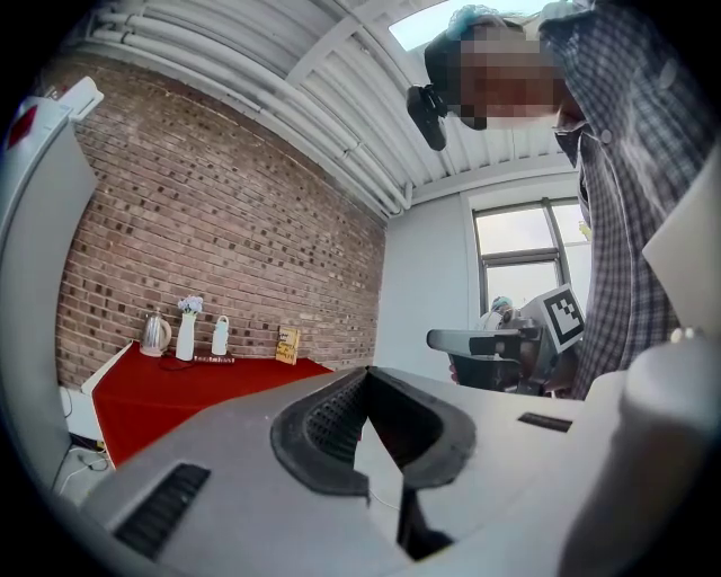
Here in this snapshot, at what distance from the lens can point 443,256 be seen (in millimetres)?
1734

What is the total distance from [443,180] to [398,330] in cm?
188.4

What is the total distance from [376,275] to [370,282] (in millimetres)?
162

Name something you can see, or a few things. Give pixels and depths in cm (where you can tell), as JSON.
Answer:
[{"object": "white vase", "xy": [186, 336]}, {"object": "brick wall", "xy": [227, 225], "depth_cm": 89.4}, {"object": "white bottle", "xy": [222, 336], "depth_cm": 76.7}, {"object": "yellow box", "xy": [287, 345], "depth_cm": 109.3}, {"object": "kettle", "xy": [153, 334]}]

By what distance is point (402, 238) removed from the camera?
212.7 centimetres

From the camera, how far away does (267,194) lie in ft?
3.60

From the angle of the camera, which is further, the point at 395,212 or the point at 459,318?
the point at 395,212

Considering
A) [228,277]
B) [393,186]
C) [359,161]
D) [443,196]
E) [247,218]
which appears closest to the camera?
[228,277]

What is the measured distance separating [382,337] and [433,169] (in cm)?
210.9

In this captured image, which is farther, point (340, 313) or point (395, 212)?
point (395, 212)

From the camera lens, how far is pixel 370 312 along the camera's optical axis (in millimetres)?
1969

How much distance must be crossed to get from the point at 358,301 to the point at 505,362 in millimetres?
1699

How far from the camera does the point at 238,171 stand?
2.997 ft

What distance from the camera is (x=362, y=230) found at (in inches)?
75.86

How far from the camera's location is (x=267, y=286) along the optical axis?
1.10m

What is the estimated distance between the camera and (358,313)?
5.959ft

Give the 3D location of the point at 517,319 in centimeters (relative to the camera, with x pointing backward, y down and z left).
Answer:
(-16.5, 4.3, -19.1)

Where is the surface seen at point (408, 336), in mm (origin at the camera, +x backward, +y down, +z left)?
(-1788, 564, -500)
